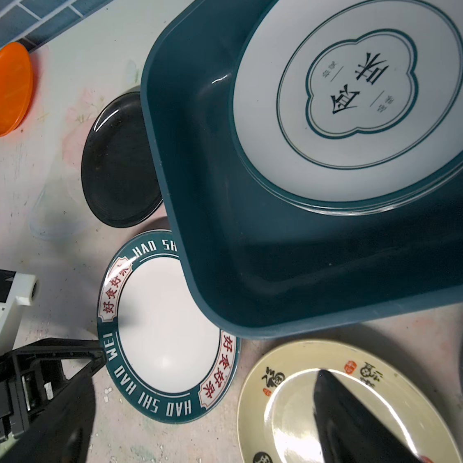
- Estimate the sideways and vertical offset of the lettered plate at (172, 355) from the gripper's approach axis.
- 2.6 centimeters left / 16.1 centimeters down.
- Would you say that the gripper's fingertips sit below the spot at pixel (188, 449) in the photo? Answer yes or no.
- No.
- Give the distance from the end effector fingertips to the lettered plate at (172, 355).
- Approx. 22.0 centimeters.
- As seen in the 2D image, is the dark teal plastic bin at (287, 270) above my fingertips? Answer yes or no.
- Yes.
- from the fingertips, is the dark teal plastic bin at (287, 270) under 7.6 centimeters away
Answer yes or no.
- No.
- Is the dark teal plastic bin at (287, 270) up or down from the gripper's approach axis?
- Down.
